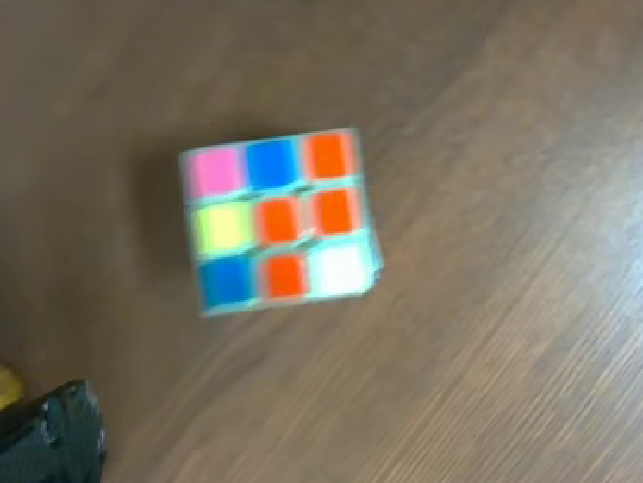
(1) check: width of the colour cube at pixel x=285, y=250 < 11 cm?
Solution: Yes
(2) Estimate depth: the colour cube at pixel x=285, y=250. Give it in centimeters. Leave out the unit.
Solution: 18.6
